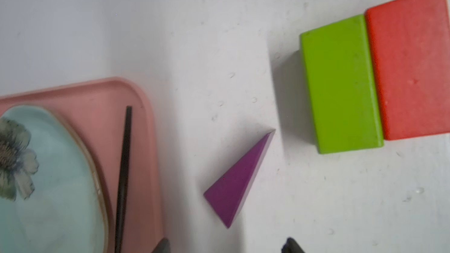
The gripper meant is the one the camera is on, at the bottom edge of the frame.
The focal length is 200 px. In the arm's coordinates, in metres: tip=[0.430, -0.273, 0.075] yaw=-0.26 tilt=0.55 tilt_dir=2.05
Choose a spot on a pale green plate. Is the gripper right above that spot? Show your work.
Pale green plate: at (43, 193)
Where the gripper would land: (257, 197)
Offset right in the picture ≈ -0.237 m
Offset up in the picture ≈ -0.023 m
Picture right, in the arm's axes = (cos(yaw), sin(yaw)) = (cos(-0.26), sin(-0.26)) = (0.966, -0.257)
Picture up, in the arm's axes = (-sin(yaw), cos(yaw)) = (0.257, 0.966)
Move = offset right * picture right + offset up * picture up = -0.237 * (0.966, -0.257) + (-0.023) * (0.257, 0.966) = (-0.235, 0.039) m
Target = tip + move = (0.430, -0.273) + (-0.235, 0.039) = (0.195, -0.234) m
Distance to move = sqrt((-0.235)^2 + 0.039^2) = 0.238 m
Lined up (within 0.02 m)? 0.238 >= 0.02, so no
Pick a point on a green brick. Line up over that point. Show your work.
Green brick: at (334, 46)
Where the gripper would land: (257, 197)
Offset right in the picture ≈ 0.046 m
Offset up in the picture ≈ 0.089 m
Picture right, in the arm's axes = (cos(yaw), sin(yaw)) = (cos(-0.26), sin(-0.26)) = (0.966, -0.257)
Picture up, in the arm's axes = (-sin(yaw), cos(yaw)) = (0.257, 0.966)
Move = offset right * picture right + offset up * picture up = 0.046 * (0.966, -0.257) + 0.089 * (0.257, 0.966) = (0.067, 0.074) m
Target = tip + move = (0.430, -0.273) + (0.067, 0.074) = (0.497, -0.199) m
Distance to move = sqrt(0.067^2 + 0.074^2) = 0.100 m
Lined up to begin with (within 0.02 m)? 0.100 >= 0.02, so no
